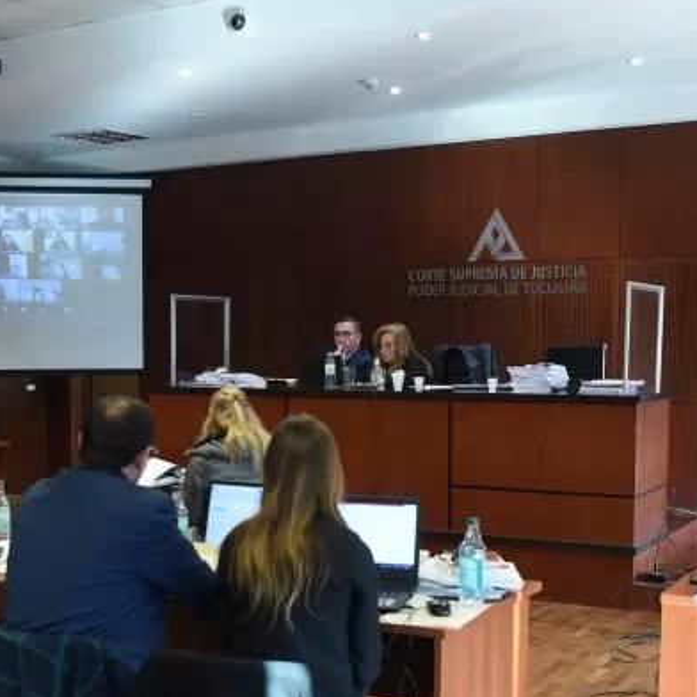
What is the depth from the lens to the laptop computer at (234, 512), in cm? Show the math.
Opposite edges: (220, 482), (220, 545)
True span across the view: about 21.1 cm
Span in pixels = 545 - 482 = 63 px
Focal length: about 1200 px
Distance from the camera = focal length * true span / span in pixels = 1200 * 21.1 / 63 = 401.9 cm
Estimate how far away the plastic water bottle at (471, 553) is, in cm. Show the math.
Opposite edges: (468, 517), (473, 600)
True span across the view: about 24.3 cm
Span in pixels = sqrt((473 - 468)^2 + (600 - 517)^2) = 83 px
Distance from the camera = focal length * true span / span in pixels = 1200 * 24.3 / 83 = 351.3 cm
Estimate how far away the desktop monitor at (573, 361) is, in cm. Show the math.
Opposite edges: (545, 359), (606, 356)
True span across the view: about 36.3 cm
Span in pixels = sqrt((606 - 545)^2 + (359 - 356)^2) = 61 px
Distance from the camera = focal length * true span / span in pixels = 1200 * 36.3 / 61 = 714.1 cm
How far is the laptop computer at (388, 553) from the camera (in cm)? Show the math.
Opposite edges: (382, 499), (382, 610)
True span across the view: about 32.7 cm
Span in pixels = 610 - 499 = 111 px
Distance from the camera = focal length * true span / span in pixels = 1200 * 32.7 / 111 = 353.5 cm
